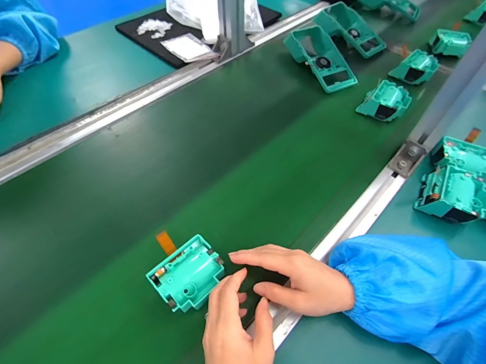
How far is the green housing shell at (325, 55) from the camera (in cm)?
61.2
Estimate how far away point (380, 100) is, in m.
0.511
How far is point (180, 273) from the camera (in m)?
0.303
